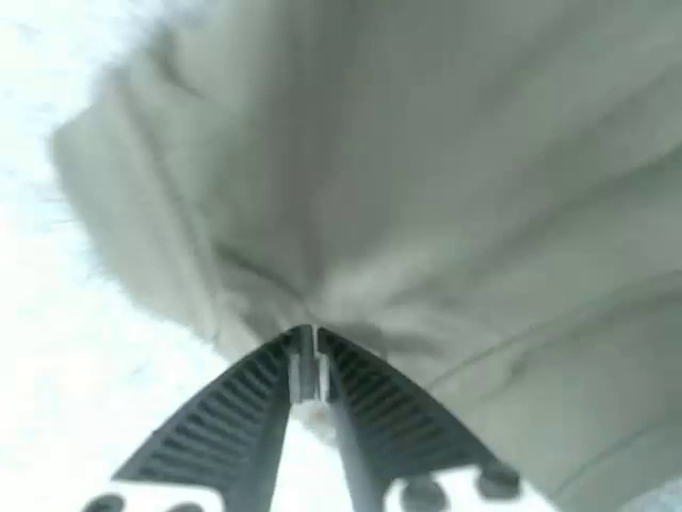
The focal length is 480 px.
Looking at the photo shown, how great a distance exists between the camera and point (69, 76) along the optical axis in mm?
131

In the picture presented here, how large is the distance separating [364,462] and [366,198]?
2.92 inches

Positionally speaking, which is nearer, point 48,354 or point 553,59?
point 553,59

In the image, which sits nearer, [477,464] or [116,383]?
[477,464]

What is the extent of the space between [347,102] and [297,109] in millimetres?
13

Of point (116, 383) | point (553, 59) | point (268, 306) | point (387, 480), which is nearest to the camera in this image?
point (387, 480)

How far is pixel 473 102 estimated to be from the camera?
0.13 m

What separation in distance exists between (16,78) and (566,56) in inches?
5.81

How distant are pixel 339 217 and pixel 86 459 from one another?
136 mm

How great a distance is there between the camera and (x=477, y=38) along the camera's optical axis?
126 mm

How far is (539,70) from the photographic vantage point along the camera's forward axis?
0.13 metres

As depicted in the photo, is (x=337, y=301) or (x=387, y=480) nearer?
(x=387, y=480)

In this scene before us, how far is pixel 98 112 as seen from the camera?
0.442ft

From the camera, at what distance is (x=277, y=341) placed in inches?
4.88

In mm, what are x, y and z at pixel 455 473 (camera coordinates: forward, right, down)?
(79, 19, 35)

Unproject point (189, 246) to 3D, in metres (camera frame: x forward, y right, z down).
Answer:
(0.140, -0.044, -0.003)

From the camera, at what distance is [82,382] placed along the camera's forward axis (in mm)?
169

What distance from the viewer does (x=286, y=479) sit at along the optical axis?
0.592 ft

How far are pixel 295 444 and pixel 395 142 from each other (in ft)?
0.37

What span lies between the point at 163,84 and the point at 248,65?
0.080ft

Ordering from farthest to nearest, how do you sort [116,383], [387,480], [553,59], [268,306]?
[116,383] > [268,306] > [553,59] > [387,480]

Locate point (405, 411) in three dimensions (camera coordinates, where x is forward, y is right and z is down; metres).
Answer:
(0.097, 0.013, 0.031)

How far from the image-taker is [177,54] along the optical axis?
0.421ft
